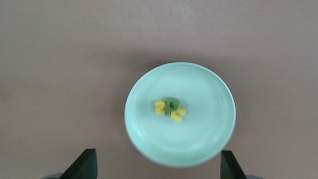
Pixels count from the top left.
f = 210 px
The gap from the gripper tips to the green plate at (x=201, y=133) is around 0.258 metres.
